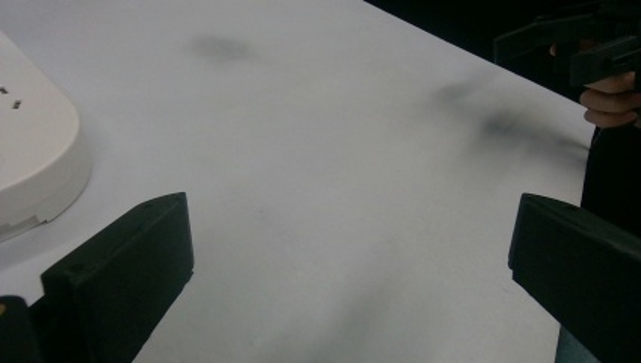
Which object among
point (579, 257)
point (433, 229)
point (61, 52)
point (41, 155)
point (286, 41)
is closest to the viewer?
point (579, 257)

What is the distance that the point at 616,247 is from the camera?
62 millimetres

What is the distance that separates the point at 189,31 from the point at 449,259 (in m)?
0.318

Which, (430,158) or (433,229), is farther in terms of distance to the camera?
(430,158)

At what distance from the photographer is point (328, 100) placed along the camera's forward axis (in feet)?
0.996

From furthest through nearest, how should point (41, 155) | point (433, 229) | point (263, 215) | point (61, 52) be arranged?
1. point (61, 52)
2. point (433, 229)
3. point (263, 215)
4. point (41, 155)

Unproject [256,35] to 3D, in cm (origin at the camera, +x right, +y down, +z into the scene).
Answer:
(-7.2, -16.2, 36.3)

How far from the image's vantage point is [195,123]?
0.232 meters

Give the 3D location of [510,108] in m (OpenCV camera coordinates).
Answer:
(0.236, -0.092, 0.406)

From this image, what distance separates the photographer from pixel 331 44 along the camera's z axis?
0.402 meters

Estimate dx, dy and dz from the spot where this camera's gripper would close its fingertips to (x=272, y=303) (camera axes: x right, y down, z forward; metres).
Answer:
(-0.032, 0.049, 0.040)

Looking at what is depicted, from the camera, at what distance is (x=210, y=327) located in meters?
0.138

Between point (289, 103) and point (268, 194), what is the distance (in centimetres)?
10.9

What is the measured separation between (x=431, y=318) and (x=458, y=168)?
0.151 meters

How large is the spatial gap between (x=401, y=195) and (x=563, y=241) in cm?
16.2

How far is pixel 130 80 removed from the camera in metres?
0.247

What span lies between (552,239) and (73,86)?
0.282 metres

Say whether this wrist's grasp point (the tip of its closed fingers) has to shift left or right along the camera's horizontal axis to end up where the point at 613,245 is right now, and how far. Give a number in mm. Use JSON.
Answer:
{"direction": "right", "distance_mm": 46}

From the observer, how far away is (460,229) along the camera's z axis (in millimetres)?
224

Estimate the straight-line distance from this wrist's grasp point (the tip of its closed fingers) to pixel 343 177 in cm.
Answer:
11.8

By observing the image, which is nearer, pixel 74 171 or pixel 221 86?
pixel 74 171

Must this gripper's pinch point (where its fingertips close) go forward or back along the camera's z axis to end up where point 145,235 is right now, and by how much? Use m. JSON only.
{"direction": "back", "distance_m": 0.045}

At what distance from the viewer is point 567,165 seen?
0.336 meters

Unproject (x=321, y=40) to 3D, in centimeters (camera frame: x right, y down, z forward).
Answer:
(0.1, -17.5, 40.3)

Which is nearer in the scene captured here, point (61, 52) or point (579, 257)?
point (579, 257)

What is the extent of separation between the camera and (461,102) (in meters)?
0.381

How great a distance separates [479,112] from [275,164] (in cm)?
26.9
